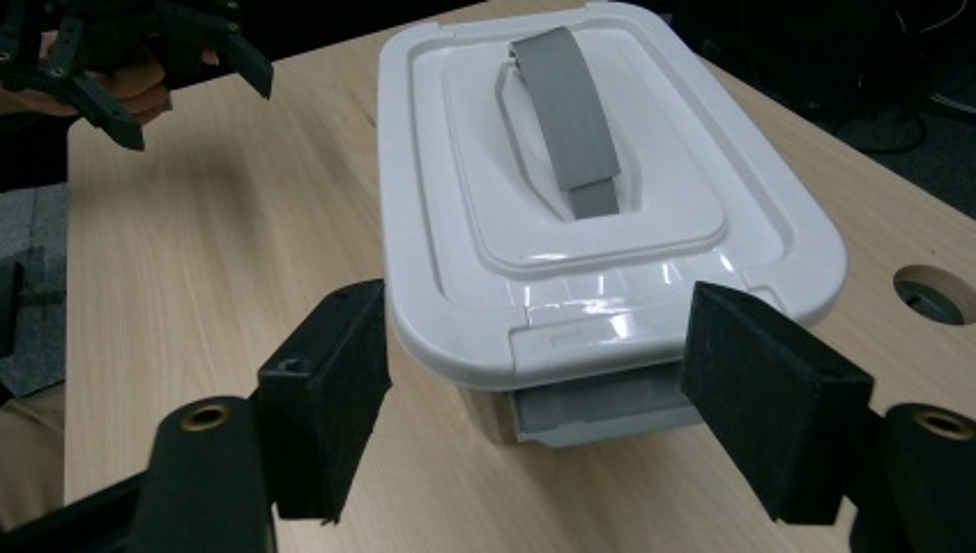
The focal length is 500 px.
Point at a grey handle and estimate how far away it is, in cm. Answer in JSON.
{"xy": [565, 104], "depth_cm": 19.5}
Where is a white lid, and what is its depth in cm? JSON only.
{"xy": [576, 208], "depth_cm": 19.4}
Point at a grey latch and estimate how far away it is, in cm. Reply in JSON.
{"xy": [599, 408], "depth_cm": 17.2}
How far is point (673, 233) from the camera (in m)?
0.188
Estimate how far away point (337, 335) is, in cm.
7.7
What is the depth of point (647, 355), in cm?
16.3
